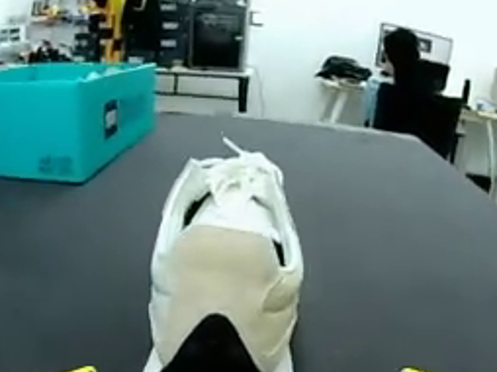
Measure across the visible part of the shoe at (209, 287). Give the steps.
Actual span ≈ 7.2 cm
Endpoints: (151, 279), (296, 299)
Span in the image = sqrt((296 - 151)^2 + (299 - 279)^2) = 146 px
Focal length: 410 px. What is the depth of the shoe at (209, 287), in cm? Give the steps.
Depth = focal length * actual span / span in the image = 410 * 7.2 / 146 = 20.2 cm
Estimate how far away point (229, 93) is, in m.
3.191
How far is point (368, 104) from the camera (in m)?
2.211
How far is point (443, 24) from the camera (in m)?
2.801
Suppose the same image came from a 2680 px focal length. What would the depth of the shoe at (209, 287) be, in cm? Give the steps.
Depth = focal length * actual span / span in the image = 2680 * 7.2 / 146 = 132.2 cm
